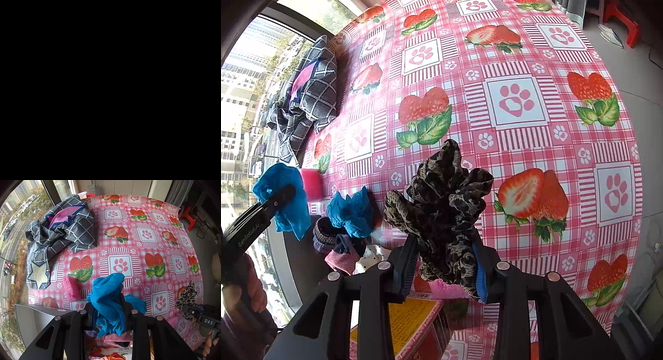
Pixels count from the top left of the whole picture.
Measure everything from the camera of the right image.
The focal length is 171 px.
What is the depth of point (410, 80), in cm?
22.2
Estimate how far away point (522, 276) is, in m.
0.065
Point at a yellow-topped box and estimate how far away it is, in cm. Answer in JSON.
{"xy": [414, 313], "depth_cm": 15.7}
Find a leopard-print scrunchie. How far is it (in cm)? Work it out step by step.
Position in the image: (445, 194)
Edges: (384, 212), (476, 220)
Size in pixels = sqrt((476 - 384)**2 + (220 - 212)**2) = 92 px
True size ~ 6.0 cm
Distance = focal length * true size / size in pixels = 171 * 6.0 / 92 = 11.2 cm
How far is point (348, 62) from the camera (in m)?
0.285
